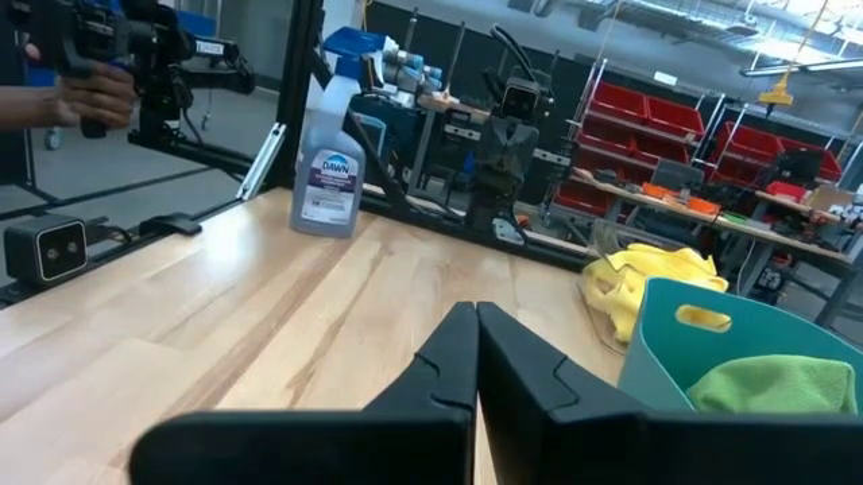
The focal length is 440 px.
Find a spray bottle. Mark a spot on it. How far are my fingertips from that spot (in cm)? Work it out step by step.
Where the fingertips would meet: pixel (476, 318), depth: about 10.9 cm
Spray bottle: pixel (331, 167), depth: about 58.3 cm
Forward = object depth - fingertip depth = 58.3 - 10.9 = 47.4 cm
Right of the fingertips: about -14.8 cm
Down from the fingertips: about -12.1 cm
Total distance = sqrt(forward^2 + right^2 + down^2) = sqrt(47.4^2 + (-14.8)^2 + (-12.1)^2) = 51.1 cm
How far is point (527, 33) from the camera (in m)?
3.910
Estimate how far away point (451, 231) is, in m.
0.748
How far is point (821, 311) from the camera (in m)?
2.875
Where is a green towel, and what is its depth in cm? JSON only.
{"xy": [771, 383], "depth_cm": 31.5}
